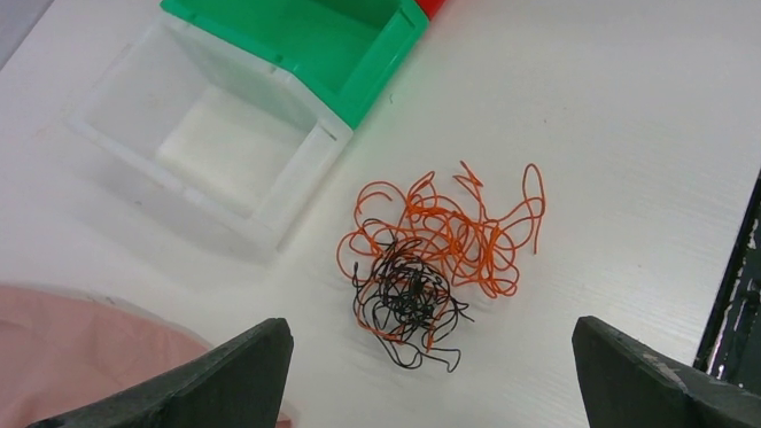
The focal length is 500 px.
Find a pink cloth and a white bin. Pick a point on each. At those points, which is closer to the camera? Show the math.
Pink cloth: at (45, 351), depth ≈ 36.6 cm
White bin: at (215, 122), depth ≈ 45.4 cm
Compare the depths: 36.6 < 45.4
Answer: pink cloth
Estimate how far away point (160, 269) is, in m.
0.42
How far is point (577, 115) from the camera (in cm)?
41.9
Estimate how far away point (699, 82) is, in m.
0.42
